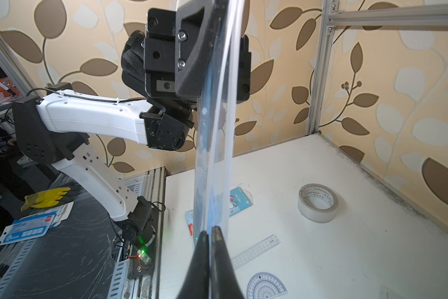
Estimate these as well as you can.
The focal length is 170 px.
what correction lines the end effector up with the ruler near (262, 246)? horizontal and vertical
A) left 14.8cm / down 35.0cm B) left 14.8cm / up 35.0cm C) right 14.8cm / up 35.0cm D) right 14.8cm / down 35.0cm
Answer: D) right 14.8cm / down 35.0cm
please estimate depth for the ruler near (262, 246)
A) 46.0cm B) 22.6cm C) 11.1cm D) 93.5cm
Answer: A) 46.0cm
